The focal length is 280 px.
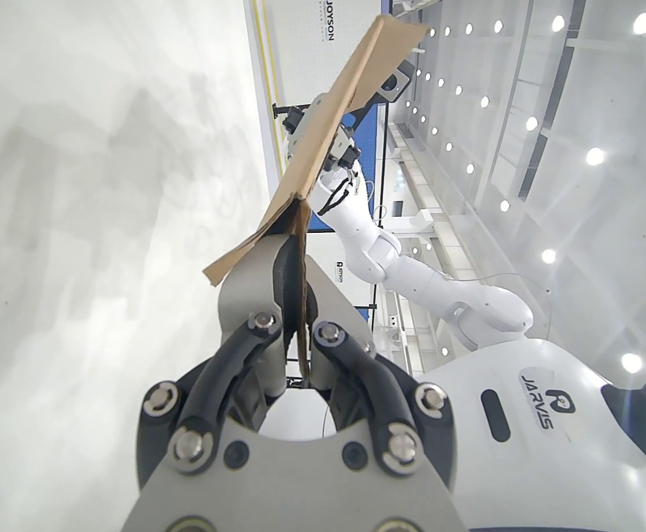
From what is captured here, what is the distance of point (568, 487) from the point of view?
29.8cm

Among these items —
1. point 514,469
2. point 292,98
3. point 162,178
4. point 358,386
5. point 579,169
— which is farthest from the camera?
point 579,169

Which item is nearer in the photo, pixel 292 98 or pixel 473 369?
pixel 473 369

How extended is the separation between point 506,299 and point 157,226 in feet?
1.99

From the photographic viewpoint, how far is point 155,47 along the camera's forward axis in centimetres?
25.6

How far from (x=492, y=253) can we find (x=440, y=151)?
2593 mm

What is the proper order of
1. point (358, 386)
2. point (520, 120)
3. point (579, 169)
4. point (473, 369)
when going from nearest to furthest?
point (358, 386) < point (473, 369) < point (579, 169) < point (520, 120)

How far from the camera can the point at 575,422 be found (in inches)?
13.12

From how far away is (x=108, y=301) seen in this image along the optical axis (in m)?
0.21

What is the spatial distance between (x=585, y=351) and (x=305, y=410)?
4066 millimetres

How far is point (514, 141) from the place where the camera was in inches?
159.81

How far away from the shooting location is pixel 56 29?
0.15 metres

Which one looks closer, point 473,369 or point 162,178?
point 162,178

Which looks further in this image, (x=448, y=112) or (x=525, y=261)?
(x=448, y=112)

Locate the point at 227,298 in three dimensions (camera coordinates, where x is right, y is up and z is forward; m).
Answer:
(-0.034, -0.012, 0.097)

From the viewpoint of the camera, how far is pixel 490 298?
22.05 inches

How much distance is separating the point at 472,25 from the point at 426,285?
19.953 ft

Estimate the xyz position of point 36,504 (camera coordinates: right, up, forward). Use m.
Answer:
(-0.186, -0.157, 0.146)

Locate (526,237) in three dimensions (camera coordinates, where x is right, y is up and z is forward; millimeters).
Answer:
(2832, 395, 3979)

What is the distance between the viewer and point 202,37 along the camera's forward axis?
34.5 cm

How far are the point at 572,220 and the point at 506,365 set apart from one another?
3.96 metres

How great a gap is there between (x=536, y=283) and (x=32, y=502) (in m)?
4.78

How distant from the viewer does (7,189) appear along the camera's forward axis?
134 mm
